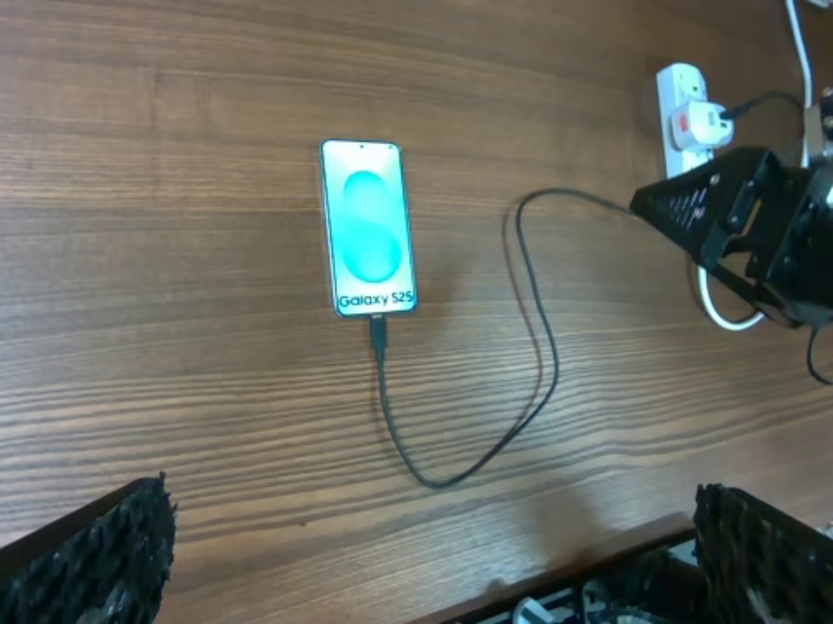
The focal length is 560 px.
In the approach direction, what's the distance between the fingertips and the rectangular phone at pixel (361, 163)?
It's 40.4 centimetres.
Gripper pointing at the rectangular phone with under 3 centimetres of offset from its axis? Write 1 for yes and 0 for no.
0
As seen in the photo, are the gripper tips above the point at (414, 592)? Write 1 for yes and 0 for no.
1.
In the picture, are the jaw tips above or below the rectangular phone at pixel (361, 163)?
The jaw tips appear below the rectangular phone at pixel (361, 163) in the picture.
